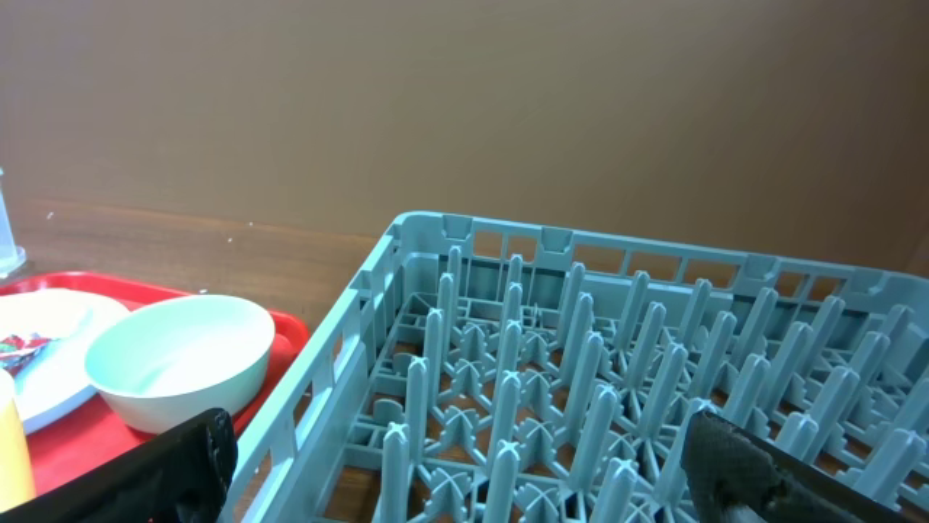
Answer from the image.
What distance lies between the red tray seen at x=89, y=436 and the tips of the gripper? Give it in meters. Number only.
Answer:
0.334
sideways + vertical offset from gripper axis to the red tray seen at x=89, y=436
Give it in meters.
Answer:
left by 0.245 / down by 0.162
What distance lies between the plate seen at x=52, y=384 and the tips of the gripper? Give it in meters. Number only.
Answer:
0.384
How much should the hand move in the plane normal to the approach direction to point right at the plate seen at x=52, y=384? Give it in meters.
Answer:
left by 0.295 / down by 0.150
